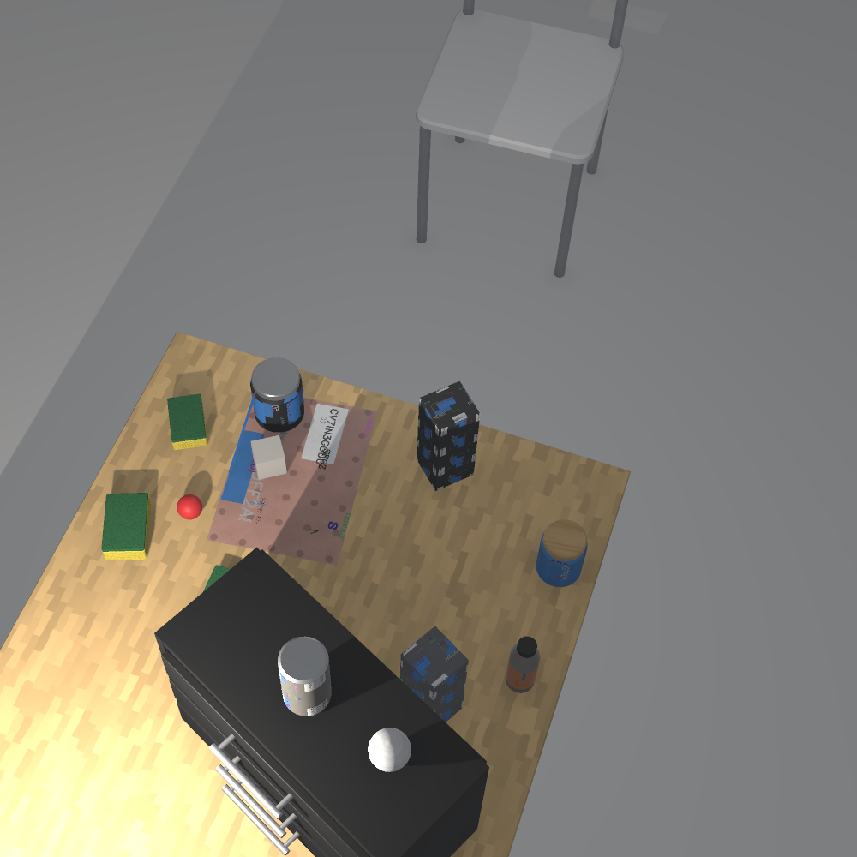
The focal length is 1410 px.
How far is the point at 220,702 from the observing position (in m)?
1.93

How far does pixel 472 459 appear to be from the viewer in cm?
239.5

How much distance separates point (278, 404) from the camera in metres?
2.40

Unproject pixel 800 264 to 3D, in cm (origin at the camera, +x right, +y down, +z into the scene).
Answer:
(99.1, -43.8, 376.3)

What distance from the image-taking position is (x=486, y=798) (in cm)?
214.1

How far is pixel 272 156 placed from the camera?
391.7cm

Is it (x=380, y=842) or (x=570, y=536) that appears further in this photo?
(x=570, y=536)

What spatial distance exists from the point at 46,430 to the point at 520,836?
4.867 ft

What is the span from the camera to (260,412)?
2.44 metres

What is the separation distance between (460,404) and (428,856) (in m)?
0.71

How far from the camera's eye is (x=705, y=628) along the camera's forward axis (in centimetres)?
319.1

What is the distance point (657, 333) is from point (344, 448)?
4.613ft

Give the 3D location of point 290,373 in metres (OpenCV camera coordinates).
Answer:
(-0.234, -0.094, 2.405)

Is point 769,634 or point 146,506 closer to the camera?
point 146,506

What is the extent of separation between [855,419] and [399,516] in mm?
1578

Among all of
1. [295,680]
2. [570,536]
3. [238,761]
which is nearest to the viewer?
[295,680]

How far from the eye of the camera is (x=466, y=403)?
228.5 centimetres
